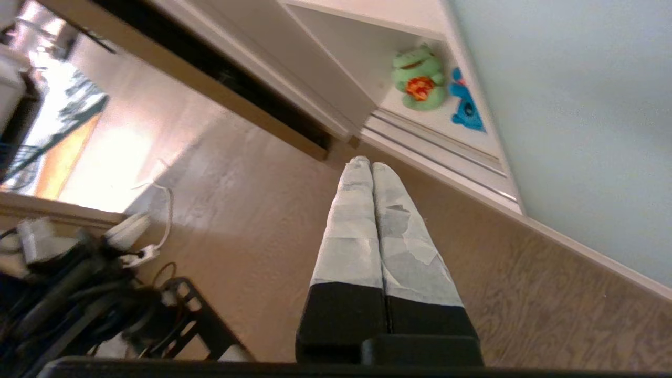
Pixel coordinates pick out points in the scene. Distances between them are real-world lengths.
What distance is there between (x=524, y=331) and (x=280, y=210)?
0.81 meters

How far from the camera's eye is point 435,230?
899mm

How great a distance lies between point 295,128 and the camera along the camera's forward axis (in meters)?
1.05

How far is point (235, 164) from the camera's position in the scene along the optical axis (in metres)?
1.43

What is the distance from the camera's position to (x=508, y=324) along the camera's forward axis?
76.5 cm

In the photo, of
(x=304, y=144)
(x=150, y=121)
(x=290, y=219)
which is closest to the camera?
(x=304, y=144)

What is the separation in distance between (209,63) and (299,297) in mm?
719

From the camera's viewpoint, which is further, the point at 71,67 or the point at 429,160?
the point at 71,67

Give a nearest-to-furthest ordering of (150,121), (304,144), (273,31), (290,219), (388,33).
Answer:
1. (273,31)
2. (388,33)
3. (304,144)
4. (290,219)
5. (150,121)

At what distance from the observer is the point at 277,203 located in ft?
4.04

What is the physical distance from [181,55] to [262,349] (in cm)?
90.6

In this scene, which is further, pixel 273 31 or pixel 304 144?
pixel 304 144

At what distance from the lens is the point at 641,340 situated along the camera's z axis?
2.120 ft

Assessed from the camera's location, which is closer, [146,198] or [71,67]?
[146,198]

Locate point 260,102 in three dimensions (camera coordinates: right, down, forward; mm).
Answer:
(-215, -243, 936)

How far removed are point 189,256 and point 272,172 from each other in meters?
0.55

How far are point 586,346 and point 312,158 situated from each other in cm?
89.4

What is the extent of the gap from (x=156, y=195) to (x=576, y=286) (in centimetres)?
177.3

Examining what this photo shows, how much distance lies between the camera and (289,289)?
1109 millimetres

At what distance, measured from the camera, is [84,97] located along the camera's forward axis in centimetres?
287.1

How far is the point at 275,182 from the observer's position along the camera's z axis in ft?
4.14

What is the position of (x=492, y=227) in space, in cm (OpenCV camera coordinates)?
(37.9, 9.1, 83.3)

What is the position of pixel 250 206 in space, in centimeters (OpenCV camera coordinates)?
(-34.1, 6.2, 130.9)
